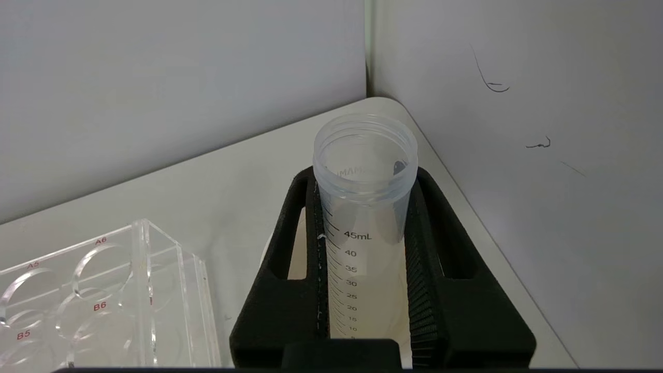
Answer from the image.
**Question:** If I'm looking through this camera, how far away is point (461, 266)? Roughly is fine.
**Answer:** Point (461, 266) sits about 9 centimeters away.

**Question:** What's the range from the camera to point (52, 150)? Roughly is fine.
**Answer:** Looks like 26 centimeters.

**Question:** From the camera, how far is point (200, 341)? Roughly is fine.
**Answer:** Depth: 21 centimeters.

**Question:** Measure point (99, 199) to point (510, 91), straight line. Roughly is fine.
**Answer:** Around 32 centimeters.

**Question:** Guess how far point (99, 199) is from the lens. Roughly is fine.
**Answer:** The camera is 29 centimeters from point (99, 199).

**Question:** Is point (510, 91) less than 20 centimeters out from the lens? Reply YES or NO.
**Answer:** YES

